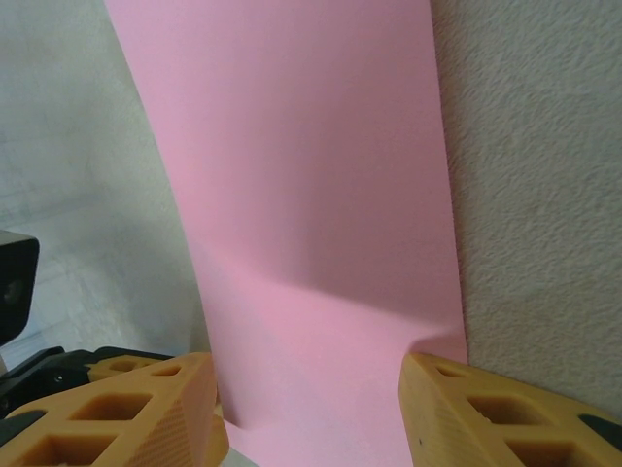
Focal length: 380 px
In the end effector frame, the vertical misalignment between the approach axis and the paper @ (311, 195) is 3.7 centimetres up.
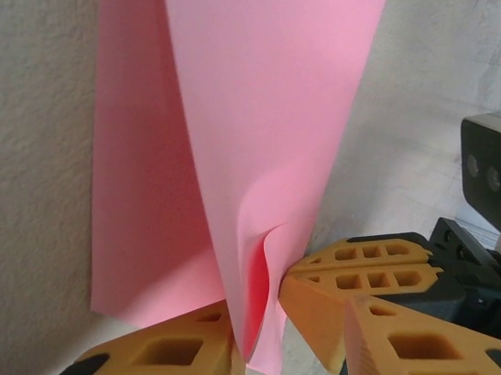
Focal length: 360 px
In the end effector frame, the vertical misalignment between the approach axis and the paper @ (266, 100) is 4.7 centimetres up.
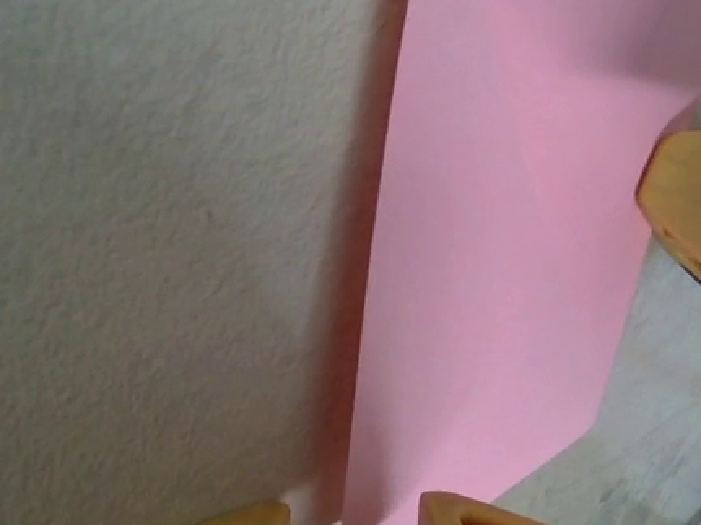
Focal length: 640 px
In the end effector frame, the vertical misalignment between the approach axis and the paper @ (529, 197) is 4.0 centimetres up.
